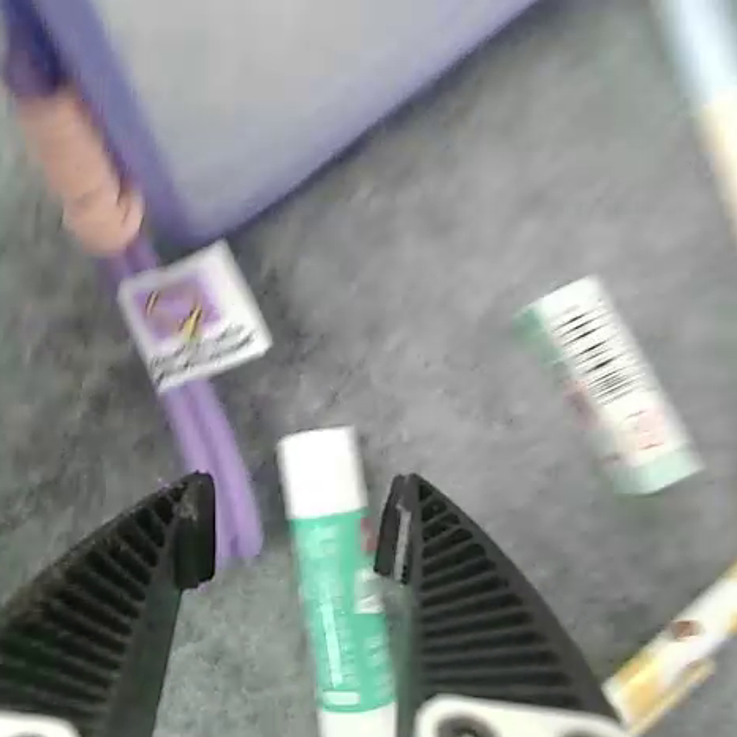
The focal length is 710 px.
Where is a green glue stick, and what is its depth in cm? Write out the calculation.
Pixel: (337, 584)
Opposite edges: (302, 601), (378, 589)
Apparent size = √((378 - 302)² + (601 - 589)²) = 77 px
True size ≈ 1.9 cm
Depth = focal length · true size / apparent size = 710 · 1.9 / 77 = 17.5 cm
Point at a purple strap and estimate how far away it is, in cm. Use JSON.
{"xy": [204, 445], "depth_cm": 18.9}
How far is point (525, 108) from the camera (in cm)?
22.0
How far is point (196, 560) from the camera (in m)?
0.116
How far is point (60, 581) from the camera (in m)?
0.096
